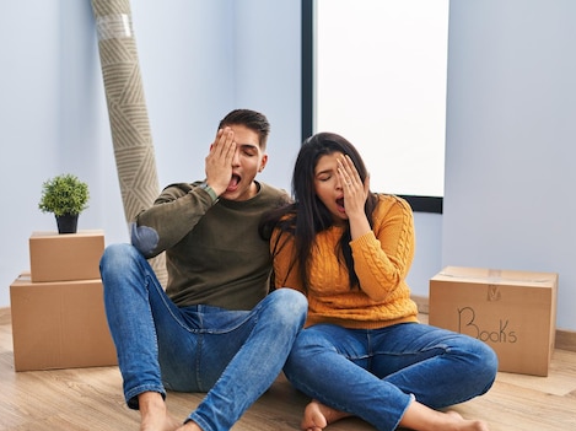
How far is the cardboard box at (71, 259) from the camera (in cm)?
219.5
